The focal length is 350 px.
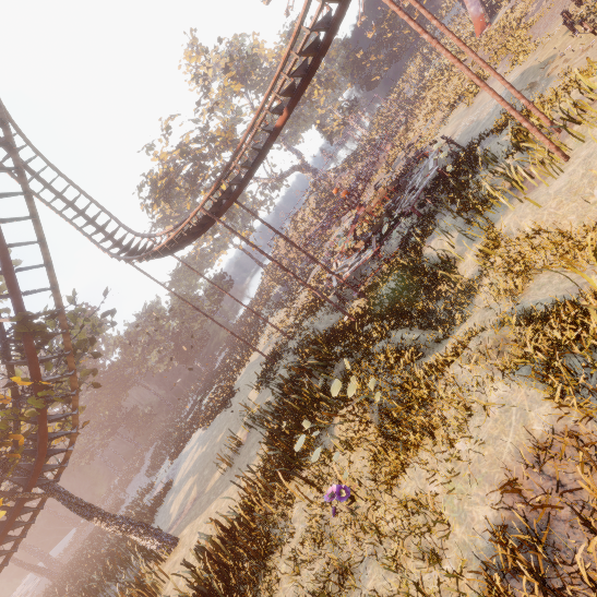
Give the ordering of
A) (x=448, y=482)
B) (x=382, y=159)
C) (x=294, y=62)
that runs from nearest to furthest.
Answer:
1. (x=448, y=482)
2. (x=294, y=62)
3. (x=382, y=159)

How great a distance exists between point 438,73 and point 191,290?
6039 centimetres

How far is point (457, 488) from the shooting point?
6.01 metres

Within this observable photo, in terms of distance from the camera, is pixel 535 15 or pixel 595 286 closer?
pixel 595 286

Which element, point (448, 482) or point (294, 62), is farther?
point (294, 62)

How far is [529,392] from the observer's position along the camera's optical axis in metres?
5.96

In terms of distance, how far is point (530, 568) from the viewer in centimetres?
395

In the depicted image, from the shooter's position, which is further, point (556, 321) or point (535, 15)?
point (535, 15)

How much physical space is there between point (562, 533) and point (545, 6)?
3421 centimetres

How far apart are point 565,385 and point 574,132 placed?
9444 mm

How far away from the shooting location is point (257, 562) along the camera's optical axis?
9419 mm

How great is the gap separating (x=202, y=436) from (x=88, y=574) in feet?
52.4

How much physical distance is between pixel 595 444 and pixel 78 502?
19.1 m

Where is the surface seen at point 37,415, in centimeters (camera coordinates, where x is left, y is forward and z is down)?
(1031, 1358, 459)

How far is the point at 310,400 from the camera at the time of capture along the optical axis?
47.4 ft

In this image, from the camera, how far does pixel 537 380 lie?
5.60m

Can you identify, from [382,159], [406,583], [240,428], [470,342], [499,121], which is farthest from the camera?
[382,159]

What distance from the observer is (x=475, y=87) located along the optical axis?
25.2m

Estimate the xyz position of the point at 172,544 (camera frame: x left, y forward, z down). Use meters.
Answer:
(5.92, 16.61, 11.48)

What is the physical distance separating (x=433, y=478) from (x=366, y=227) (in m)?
23.5

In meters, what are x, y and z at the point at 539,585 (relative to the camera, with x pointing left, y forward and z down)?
(-2.56, 3.94, 3.05)

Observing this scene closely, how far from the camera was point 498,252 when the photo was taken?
11.4 metres

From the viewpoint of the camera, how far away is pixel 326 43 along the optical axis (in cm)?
1200
